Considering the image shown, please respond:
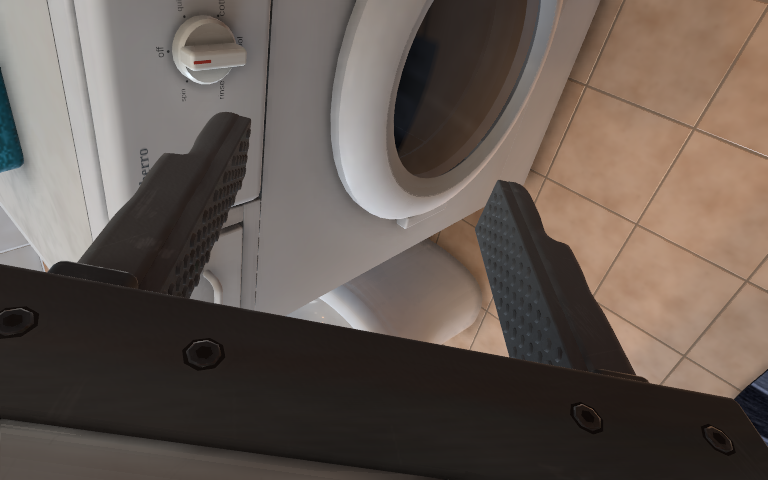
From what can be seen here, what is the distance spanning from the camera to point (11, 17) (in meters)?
0.380

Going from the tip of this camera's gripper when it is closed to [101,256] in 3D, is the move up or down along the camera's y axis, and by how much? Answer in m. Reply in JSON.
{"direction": "down", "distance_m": 0.022}

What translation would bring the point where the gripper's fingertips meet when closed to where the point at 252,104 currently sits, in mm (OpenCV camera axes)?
(-106, -93, 257)

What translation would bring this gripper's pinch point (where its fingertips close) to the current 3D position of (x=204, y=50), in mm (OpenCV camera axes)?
(-117, -108, 178)

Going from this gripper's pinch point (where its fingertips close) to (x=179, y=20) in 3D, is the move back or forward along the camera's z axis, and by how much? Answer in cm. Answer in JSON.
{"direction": "forward", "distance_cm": 17.7}

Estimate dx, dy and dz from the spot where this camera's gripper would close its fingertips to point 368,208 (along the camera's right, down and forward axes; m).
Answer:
(-0.015, -0.019, 0.450)

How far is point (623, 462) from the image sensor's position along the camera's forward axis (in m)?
0.062

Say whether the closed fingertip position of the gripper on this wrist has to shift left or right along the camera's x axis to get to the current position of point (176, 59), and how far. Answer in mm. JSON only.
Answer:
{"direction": "left", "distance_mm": 138}

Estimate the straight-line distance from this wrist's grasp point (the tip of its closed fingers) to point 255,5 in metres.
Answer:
0.278

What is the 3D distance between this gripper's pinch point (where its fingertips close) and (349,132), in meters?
0.351

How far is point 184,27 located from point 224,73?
0.138 feet

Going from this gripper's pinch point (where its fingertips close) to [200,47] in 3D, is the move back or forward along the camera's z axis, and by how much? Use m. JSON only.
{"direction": "forward", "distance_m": 0.181}

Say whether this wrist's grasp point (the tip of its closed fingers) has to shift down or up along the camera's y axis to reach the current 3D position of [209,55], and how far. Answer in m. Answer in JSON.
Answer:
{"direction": "up", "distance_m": 0.105}

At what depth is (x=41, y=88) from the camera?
1.277 ft

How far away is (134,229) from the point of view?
3.53 inches

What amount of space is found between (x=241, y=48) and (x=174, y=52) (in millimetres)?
45

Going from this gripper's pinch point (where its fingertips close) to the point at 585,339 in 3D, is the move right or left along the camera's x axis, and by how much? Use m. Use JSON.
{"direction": "right", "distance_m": 0.044}

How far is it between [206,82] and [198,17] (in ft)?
0.142

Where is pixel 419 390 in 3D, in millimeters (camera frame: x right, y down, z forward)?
(5, 19, 62)

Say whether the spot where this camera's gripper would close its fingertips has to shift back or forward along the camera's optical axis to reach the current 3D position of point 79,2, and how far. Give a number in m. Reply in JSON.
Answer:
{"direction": "forward", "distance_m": 0.144}
